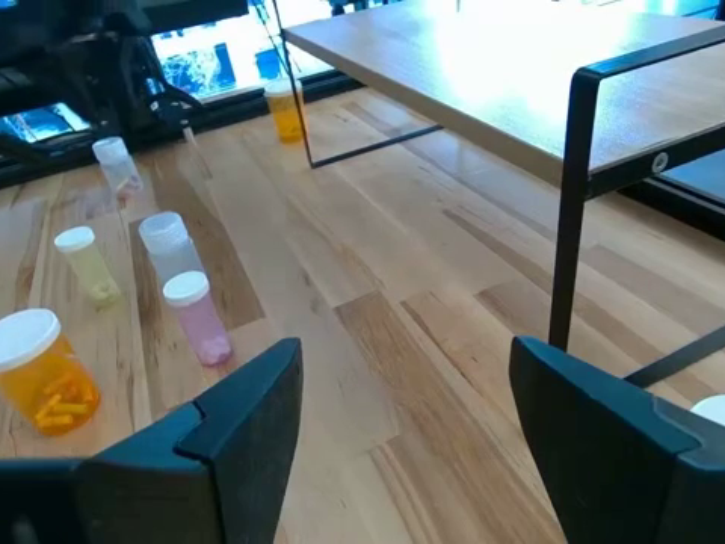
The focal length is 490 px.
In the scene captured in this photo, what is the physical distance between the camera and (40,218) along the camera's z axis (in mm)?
550

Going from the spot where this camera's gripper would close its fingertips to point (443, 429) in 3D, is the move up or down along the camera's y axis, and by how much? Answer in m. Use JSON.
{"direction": "down", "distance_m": 0.066}

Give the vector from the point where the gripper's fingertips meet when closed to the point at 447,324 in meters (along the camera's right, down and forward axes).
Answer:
(0.046, 0.016, 0.217)

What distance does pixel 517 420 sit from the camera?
26.0 cm

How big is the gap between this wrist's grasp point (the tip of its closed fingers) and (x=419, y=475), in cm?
15.8

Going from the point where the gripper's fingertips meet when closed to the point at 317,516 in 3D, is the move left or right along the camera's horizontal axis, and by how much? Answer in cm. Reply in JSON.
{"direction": "left", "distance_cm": 3.3}

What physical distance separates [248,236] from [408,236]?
150mm

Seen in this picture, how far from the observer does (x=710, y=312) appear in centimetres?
30.3

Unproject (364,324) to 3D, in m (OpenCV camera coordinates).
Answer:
(0.002, 0.036, 0.337)

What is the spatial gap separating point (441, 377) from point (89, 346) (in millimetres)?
257

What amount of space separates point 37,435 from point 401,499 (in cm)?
22.6

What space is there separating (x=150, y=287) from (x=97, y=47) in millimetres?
316

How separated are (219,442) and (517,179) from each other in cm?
45.8

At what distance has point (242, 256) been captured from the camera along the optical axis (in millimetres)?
427

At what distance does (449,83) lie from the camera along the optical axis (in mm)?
261

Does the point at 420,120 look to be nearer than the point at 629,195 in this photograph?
No

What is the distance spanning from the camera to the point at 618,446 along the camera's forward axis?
0.067 meters

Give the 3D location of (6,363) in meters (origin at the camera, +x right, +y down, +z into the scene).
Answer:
(-0.187, 0.048, 0.255)

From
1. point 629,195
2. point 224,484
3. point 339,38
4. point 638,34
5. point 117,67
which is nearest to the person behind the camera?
point 224,484

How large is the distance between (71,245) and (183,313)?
0.444 ft

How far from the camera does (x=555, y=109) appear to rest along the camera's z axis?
213 millimetres

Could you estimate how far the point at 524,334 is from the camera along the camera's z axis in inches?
12.17

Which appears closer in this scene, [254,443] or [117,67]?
[254,443]

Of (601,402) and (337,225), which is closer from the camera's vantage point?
(601,402)

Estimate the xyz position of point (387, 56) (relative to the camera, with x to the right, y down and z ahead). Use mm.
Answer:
(17, -144, 327)

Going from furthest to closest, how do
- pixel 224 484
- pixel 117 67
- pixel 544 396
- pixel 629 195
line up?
pixel 117 67 > pixel 629 195 > pixel 544 396 > pixel 224 484

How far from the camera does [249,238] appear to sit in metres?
0.452
